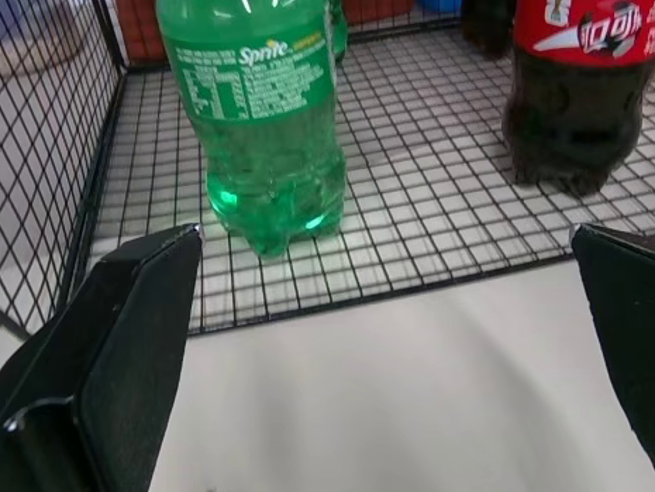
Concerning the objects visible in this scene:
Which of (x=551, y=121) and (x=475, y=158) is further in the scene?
(x=475, y=158)

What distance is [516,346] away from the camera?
0.658ft

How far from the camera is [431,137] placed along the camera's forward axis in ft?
1.00

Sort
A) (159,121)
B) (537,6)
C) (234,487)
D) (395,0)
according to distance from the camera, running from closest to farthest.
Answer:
(234,487) < (537,6) < (159,121) < (395,0)

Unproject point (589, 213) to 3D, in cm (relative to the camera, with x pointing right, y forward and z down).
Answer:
(11.9, 24.9, -1.5)

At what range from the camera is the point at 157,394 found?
3.21 inches

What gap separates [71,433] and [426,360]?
0.15 meters

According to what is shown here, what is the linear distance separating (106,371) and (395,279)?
17.4 cm

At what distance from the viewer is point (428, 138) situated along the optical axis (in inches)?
12.02

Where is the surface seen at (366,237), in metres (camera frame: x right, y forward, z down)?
(0.018, 0.252, -0.004)

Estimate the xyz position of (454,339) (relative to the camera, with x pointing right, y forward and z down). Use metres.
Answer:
(0.047, 0.206, 0.034)

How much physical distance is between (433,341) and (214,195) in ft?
0.35

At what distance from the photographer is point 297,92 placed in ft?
0.65

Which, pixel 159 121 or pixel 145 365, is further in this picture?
pixel 159 121

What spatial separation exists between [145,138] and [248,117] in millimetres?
159

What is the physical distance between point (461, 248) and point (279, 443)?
0.366 feet

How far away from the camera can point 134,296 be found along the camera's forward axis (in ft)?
0.24

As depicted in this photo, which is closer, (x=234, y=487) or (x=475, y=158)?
(x=234, y=487)

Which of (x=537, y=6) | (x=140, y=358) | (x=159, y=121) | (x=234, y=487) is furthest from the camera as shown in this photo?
(x=159, y=121)

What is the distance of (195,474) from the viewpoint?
17.7cm

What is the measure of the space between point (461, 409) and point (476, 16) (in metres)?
0.28

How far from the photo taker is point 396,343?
207 mm

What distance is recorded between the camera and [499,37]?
0.36m
